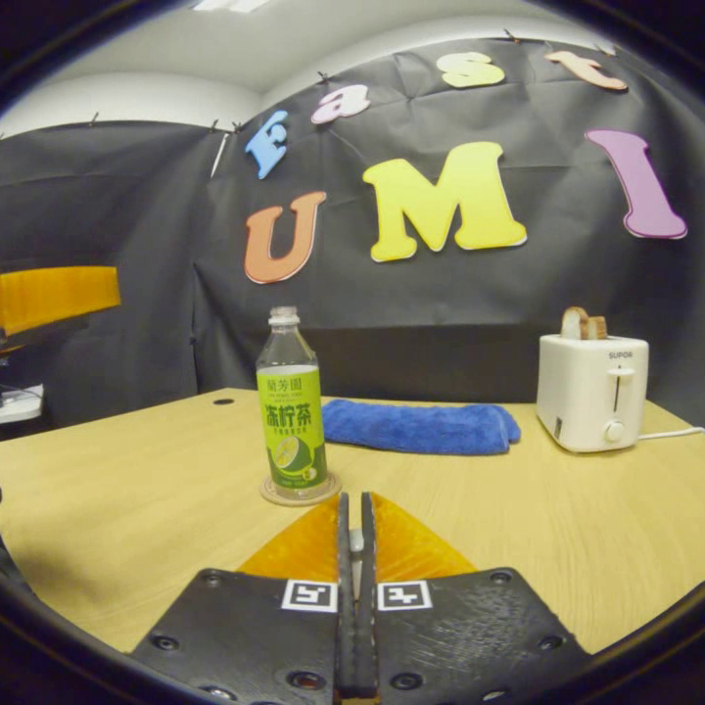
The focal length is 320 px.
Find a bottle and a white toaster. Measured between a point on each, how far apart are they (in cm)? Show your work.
Bottle: pixel (288, 368), depth ≈ 27.2 cm
White toaster: pixel (592, 370), depth ≈ 29.7 cm
Offset in the image plane ≈ 33.9 cm
Depth offset = 29.7 - 27.2 = 2.5 cm
Distance = sqrt(offset in the image plane^2 + depth offset^2) = sqrt(33.9^2 + 2.5^2) = 34.0 cm
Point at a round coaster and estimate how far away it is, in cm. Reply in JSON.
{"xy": [331, 486], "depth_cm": 31.9}
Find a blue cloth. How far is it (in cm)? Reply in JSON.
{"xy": [475, 429], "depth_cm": 42.3}
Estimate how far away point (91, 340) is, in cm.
75.6
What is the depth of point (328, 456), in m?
0.413
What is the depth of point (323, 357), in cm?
76.8
